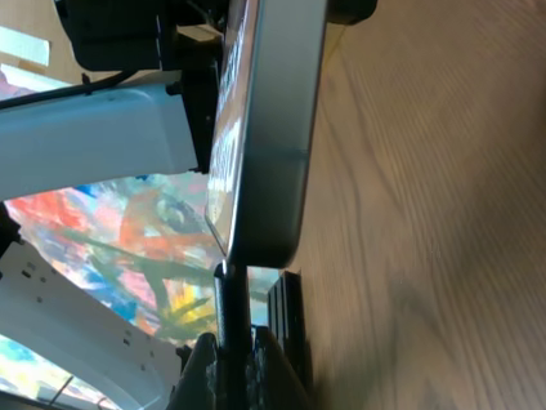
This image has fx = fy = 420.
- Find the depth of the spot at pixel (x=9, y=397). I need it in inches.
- about 55.9 inches
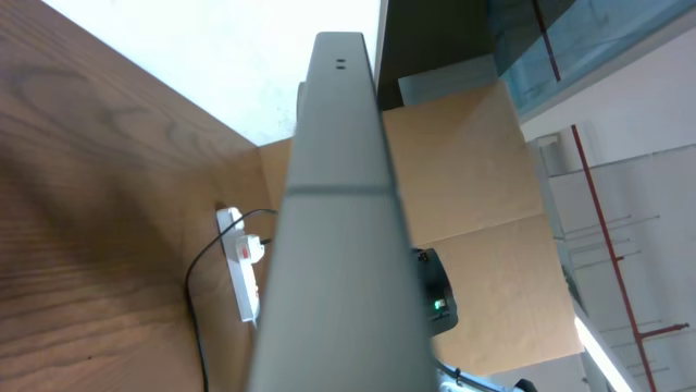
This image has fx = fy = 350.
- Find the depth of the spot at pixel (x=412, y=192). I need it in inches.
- about 42.3 inches
